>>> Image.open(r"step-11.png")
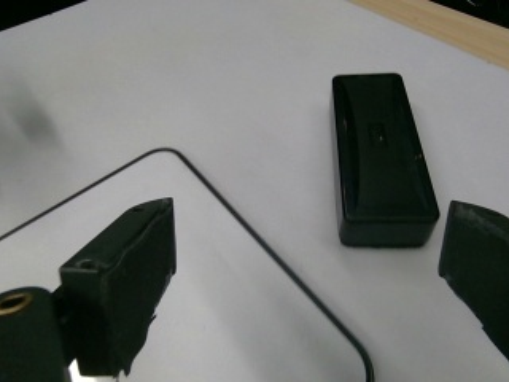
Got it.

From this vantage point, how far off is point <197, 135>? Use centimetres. In camera coordinates, point <197, 135> has a depth of 26.7 cm.
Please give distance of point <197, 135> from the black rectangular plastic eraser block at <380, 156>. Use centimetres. The distance from point <197, 135> to the black rectangular plastic eraser block at <380, 156> is 13.8 cm.
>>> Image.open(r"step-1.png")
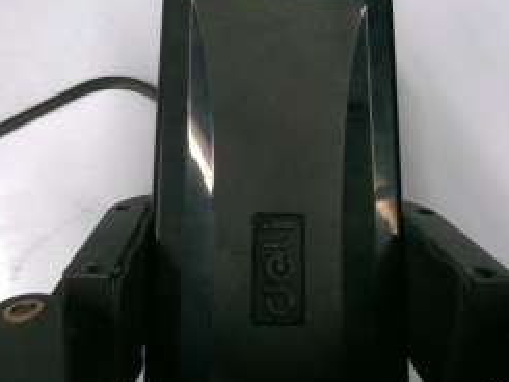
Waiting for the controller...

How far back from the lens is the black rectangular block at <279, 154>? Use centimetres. In camera coordinates, the black rectangular block at <279, 154> has a depth of 8.0 cm.
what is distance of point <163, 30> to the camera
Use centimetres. The z-distance from the camera to point <163, 30> is 8.3 cm.
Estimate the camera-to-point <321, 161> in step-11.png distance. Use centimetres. Point <321, 161> in step-11.png sits 23.5 cm from the camera.
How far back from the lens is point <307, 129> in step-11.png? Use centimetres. The distance between the lens and point <307, 129> in step-11.png is 25.6 cm.
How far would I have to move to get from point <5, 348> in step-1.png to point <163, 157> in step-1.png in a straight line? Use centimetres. The actual distance between point <5, 348> in step-1.png and point <163, 157> in step-1.png is close to 4.0 cm.
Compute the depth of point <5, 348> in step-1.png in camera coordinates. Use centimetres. Relative to the camera, point <5, 348> in step-1.png sits at a depth of 5.0 cm.
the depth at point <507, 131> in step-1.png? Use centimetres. The distance from the camera to point <507, 131> in step-1.png is 13.7 cm.
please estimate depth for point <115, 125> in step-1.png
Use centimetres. Point <115, 125> in step-1.png is at a depth of 12.0 cm.
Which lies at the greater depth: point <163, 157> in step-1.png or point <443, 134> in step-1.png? Of point <163, 157> in step-1.png and point <443, 134> in step-1.png, the more remote from the camera is point <443, 134> in step-1.png.
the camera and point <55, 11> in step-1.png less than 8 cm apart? no
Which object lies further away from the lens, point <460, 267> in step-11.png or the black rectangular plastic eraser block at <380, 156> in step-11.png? For point <460, 267> in step-11.png versus the black rectangular plastic eraser block at <380, 156> in step-11.png, the deeper object is the black rectangular plastic eraser block at <380, 156> in step-11.png.
